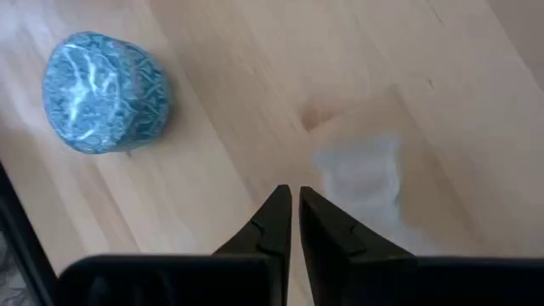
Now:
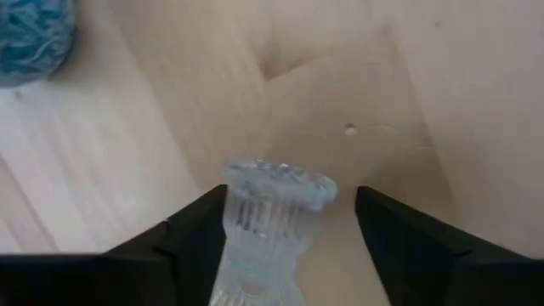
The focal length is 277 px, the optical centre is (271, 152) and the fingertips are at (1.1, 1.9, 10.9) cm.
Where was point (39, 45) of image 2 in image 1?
[154, 120]
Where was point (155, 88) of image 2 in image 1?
[225, 141]
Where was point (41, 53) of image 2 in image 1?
[154, 125]
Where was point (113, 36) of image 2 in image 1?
[196, 109]
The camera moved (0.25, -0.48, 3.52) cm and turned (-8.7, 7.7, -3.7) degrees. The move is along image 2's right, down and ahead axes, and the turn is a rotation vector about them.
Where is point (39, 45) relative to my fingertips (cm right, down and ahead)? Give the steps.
In image 1: (154, 120)
Lens distortion: small
Corrected for the turn = (154, 120) rotated by (8.7, -7.7, 3.7) degrees = (106, 63)
Disparity in x = 106 − 39 = 67 px
Pixels from centre = 106 − 271 = -165 px
Depth = (focal length × move right − pixels from centre × move ahead) ÷ disparity = (277 × 0.25 − (-165) × 3.52) ÷ 67 = (69.25 − (-580.8)) ÷ 67 = 650.05 ÷ 67 = 9.7 cm
Right of the camera = (x − centre x) × depth ÷ focal length = (39 − 271) × 9.7 ÷ 277 = -8.1 cm
Down from the camera = (y − centre y) × depth ÷ focal length = (45 − 152) × 9.7 ÷ 277 = -3.7 cm
From the fingertips = (right, down, depth) − fingertips = (-8.1, -3.7, 9.7) − (1.1, 1.9, 10.9) = (-9.2, -5.6, -1.2) cm
If I closed now, would that point be between the fingertips? no
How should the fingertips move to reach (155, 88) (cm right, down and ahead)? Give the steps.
In image 1: (225, 141)
Lens distortion: small
Corrected for the turn = (225, 141) rotated by (8.7, -7.7, 3.7) degrees = (187, 93)
Disparity in x = 187 − 155 = 32 px
Pixels from centre = 187 − 271 = -84 px
Depth = (focal length × move right − pixels from centre × move ahead) ÷ disparity = (277 × 0.25 − (-84) × 3.52) ÷ 32 = (69.25 − (-295.68)) ÷ 32 = 364.93 ÷ 32 = 11.4 cm
Right of the camera = (x − centre x) × depth ÷ focal length = (155 − 271) × 11.4 ÷ 277 = -4.8 cm
Down from the camera = (y − centre y) × depth ÷ focal length = (88 − 152) × 11.4 ÷ 277 = -2.6 cm
From the fingertips = (right, down, depth) − fingertips = (-4.8, -2.6, 11.4) − (1.1, 1.9, 10.9) = (-5.9, -4.5, 0.5) cm
If I closed now, would that point be between the fingertips? no
